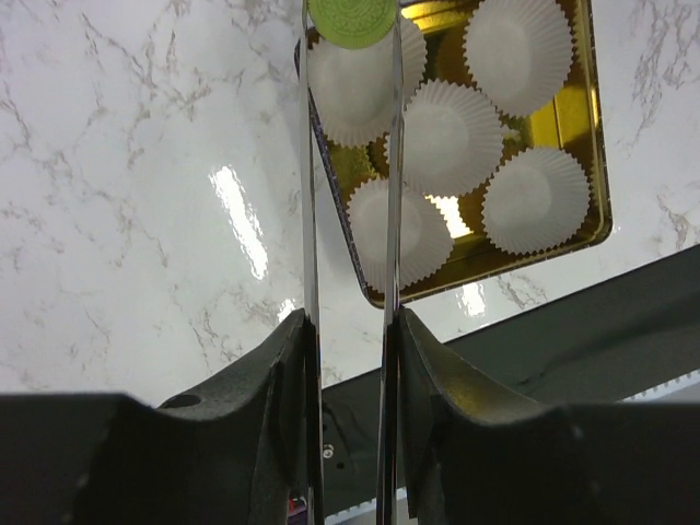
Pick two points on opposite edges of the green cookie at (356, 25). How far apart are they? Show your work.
True size ≈ 3.1 cm
Endpoints: (314, 25), (393, 25)
Size in pixels = 393 − 314 = 79 px
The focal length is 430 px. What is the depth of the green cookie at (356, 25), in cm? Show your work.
Distance from the camera = focal length × true size / size in pixels = 430 × 3.1 / 79 = 16.9 cm
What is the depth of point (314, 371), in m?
0.13
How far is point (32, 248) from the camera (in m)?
0.29
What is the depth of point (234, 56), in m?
0.28
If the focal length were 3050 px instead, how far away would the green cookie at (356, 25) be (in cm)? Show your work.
Distance from the camera = focal length × true size / size in pixels = 3050 × 3.1 / 79 = 119.7 cm
